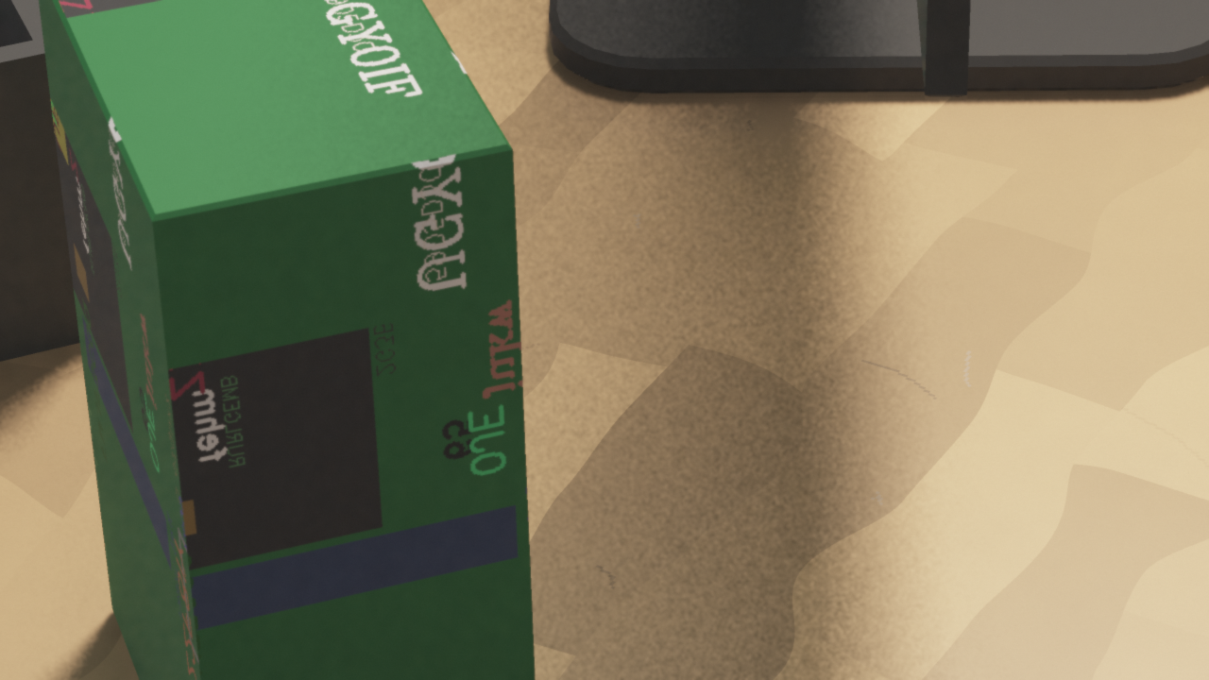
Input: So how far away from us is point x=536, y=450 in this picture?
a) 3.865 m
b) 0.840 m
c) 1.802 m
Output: b) 0.840 m
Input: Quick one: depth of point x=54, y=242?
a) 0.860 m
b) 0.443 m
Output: a) 0.860 m
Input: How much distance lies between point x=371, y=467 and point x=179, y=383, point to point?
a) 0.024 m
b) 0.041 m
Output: b) 0.041 m
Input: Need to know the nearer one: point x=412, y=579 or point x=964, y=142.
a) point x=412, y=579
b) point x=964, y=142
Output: a) point x=412, y=579
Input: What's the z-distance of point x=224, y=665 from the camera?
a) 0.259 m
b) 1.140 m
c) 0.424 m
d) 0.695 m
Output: d) 0.695 m
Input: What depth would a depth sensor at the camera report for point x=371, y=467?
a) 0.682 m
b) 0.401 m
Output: a) 0.682 m
